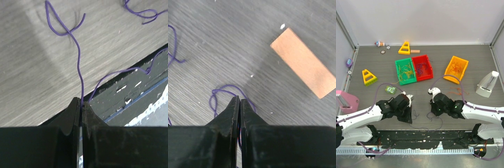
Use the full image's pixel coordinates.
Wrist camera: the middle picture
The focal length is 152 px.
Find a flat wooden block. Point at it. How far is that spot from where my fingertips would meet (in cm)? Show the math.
Where the fingertips would meet: at (239, 101), depth ≈ 14.9 cm
Flat wooden block: at (305, 67), depth ≈ 14.9 cm
Ahead = object depth - fingertip depth = 14.9 - 14.9 = 0.0 cm
Right of the fingertips ≈ 6.5 cm
Down from the fingertips ≈ -3.3 cm
Straight-line distance = √(ahead² + right² + down²) = √(0.0² + 6.5² + (-3.3)²) = 7.3 cm
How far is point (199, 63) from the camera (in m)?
0.19
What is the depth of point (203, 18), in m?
0.17
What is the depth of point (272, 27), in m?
0.16
